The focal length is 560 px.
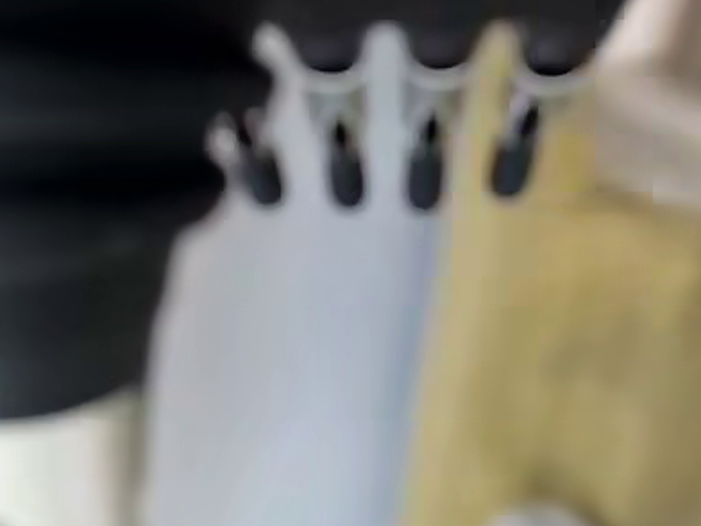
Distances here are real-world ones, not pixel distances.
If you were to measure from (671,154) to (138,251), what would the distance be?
6.11 inches

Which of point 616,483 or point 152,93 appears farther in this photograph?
point 616,483

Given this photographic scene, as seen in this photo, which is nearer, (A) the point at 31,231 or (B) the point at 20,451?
(A) the point at 31,231

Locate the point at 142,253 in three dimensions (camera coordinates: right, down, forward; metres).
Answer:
(-0.032, -0.001, 0.092)

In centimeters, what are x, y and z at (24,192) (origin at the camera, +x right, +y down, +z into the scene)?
(-3.8, -0.8, 7.0)

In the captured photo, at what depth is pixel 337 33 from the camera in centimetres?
6.9

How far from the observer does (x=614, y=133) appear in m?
0.180

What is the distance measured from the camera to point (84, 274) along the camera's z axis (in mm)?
90

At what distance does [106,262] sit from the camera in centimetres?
9.0

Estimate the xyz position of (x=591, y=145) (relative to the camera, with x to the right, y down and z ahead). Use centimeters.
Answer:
(8.7, -4.2, 20.1)

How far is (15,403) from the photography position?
103mm

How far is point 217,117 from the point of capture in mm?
69

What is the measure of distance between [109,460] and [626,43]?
0.182 m

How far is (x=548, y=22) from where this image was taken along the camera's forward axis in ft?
0.236

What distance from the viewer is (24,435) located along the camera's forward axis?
11.1cm

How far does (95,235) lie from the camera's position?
7.8cm

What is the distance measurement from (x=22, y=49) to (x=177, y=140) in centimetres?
1.7

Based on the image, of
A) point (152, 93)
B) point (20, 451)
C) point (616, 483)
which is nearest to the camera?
point (152, 93)

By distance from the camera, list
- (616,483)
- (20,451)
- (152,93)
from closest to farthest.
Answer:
(152,93) < (20,451) < (616,483)

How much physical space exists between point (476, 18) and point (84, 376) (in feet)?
0.288
